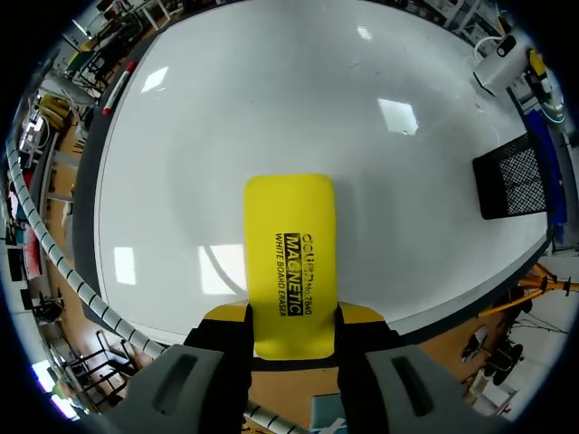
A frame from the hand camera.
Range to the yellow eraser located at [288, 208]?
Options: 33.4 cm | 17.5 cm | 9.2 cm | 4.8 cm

9.2 cm

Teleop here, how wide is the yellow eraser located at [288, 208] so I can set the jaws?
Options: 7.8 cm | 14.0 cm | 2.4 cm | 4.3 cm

4.3 cm

